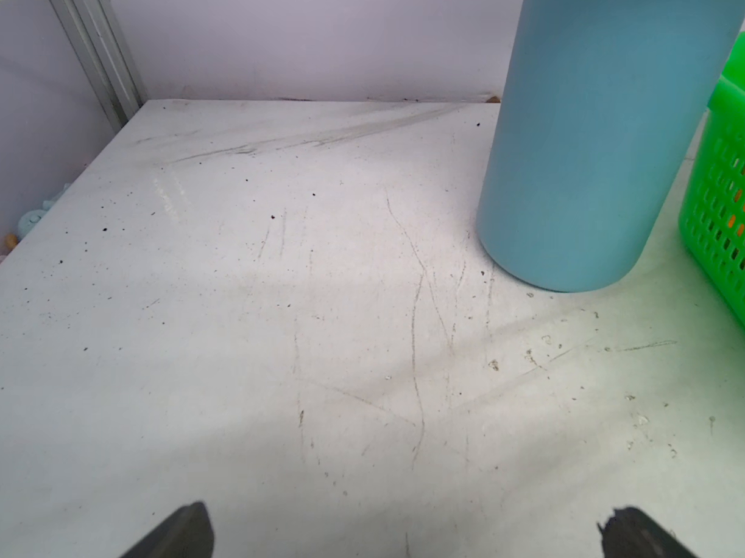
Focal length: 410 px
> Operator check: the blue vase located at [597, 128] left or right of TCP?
Right.
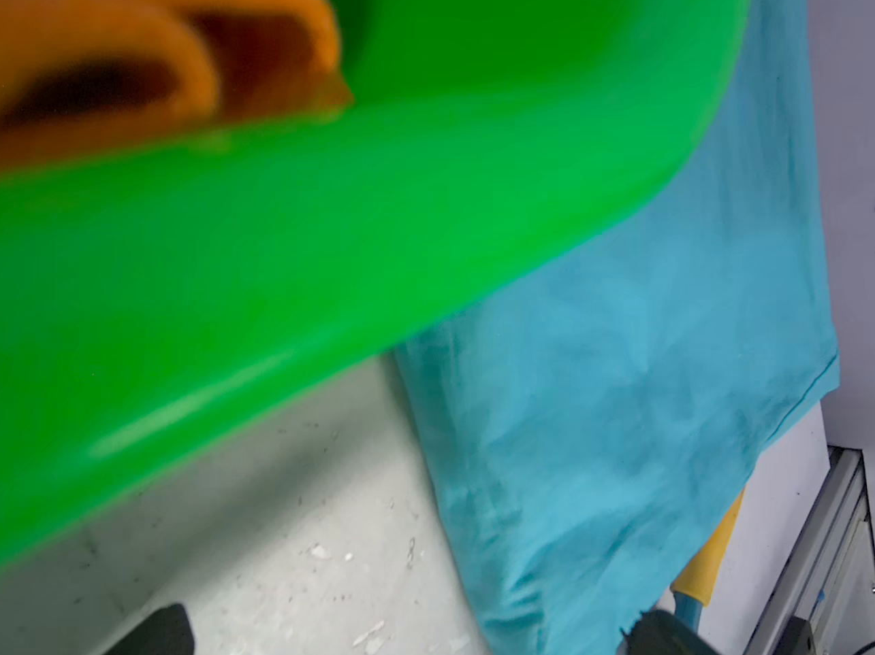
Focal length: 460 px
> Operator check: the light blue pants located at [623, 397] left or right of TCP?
Right.
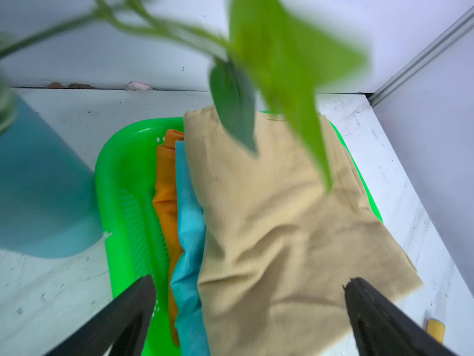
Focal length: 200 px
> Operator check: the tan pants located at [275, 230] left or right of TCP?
Right.
